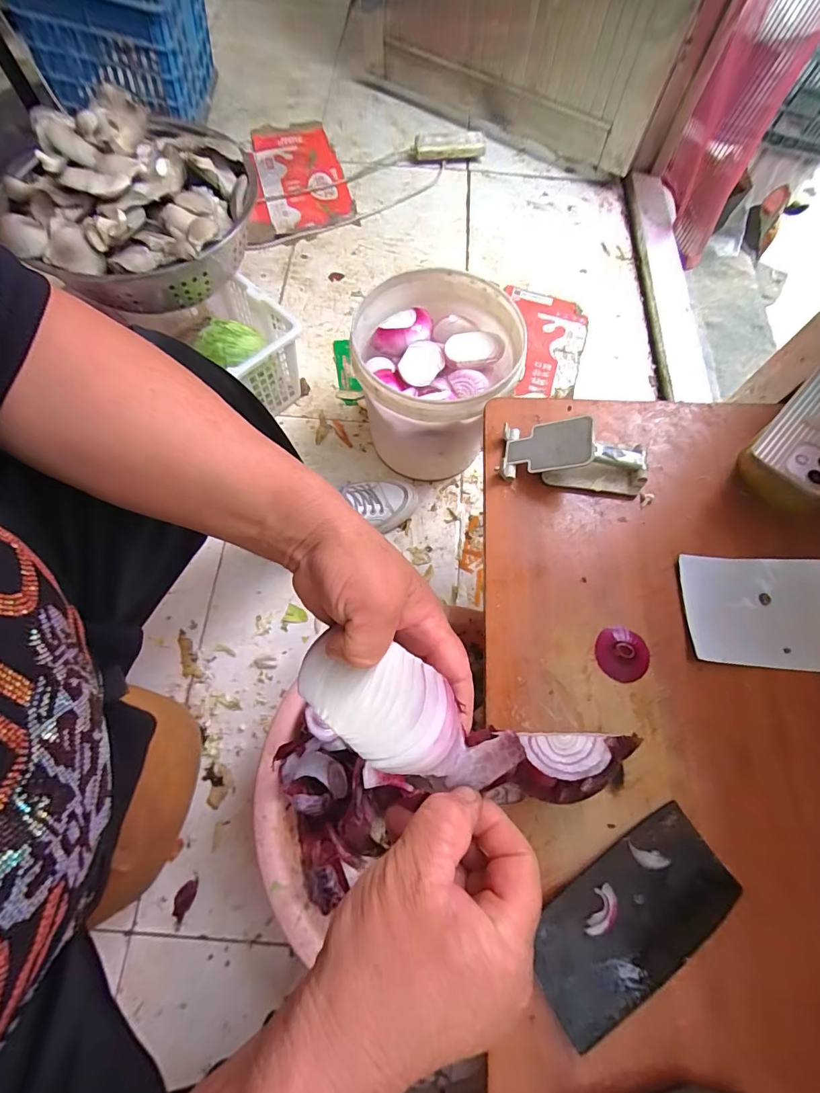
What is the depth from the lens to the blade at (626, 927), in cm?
33.6
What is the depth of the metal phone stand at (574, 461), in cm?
47.7
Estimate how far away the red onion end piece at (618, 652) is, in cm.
41.4
